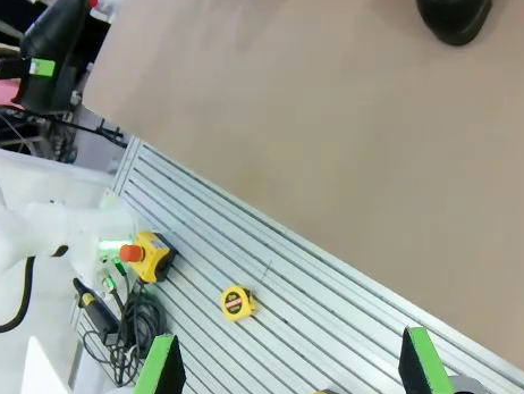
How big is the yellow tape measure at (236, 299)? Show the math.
Actual size ≈ 6.0 cm
Endpoints: (230, 286), (244, 317)
Size in the image = √((244 - 230)² + (317 - 286)²) = 34 px
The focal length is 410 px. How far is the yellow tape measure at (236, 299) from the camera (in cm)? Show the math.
Depth = focal length · actual size / size in the image = 410 · 6.0 / 34 = 72.4 cm
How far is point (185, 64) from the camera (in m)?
0.665
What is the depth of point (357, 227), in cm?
46.4
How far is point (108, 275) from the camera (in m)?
0.852
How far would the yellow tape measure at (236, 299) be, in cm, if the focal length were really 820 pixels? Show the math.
Depth = focal length · actual size / size in the image = 820 · 6.0 / 34 = 144.7 cm
